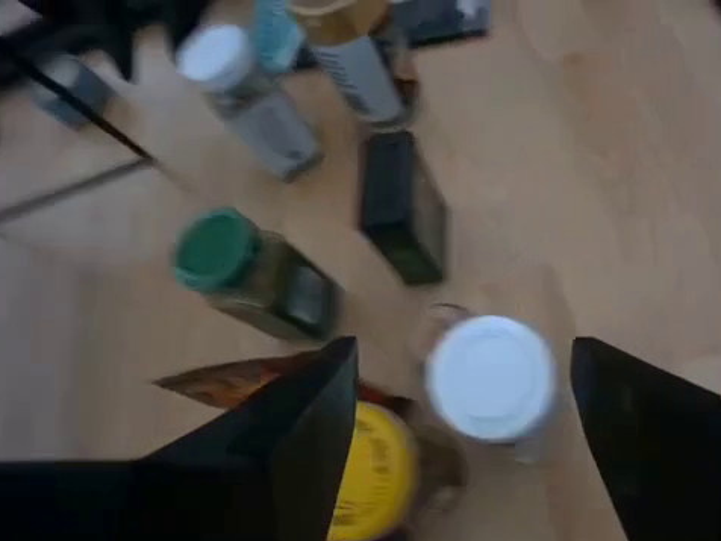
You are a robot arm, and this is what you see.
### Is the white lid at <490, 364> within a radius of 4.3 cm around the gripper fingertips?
Nope.

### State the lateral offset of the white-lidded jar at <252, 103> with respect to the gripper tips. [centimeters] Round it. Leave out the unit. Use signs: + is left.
12

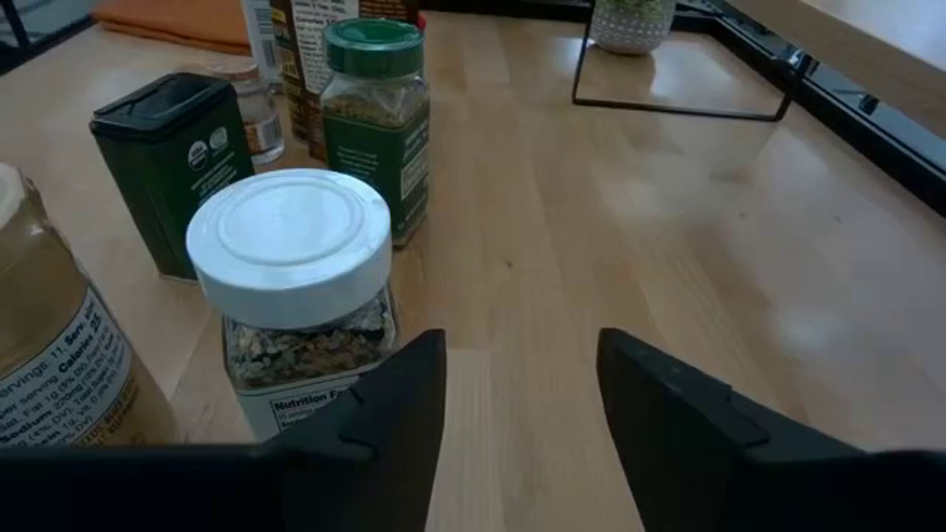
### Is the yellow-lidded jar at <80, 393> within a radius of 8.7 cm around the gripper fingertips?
Nope.

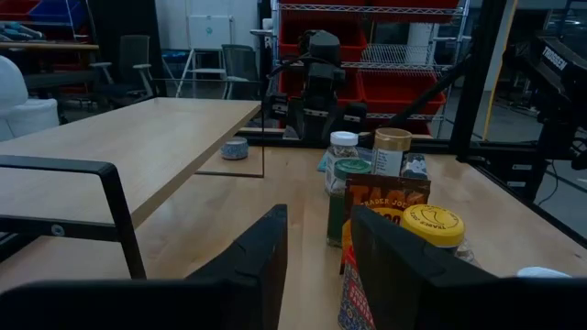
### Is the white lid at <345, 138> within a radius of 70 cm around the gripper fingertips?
Yep.

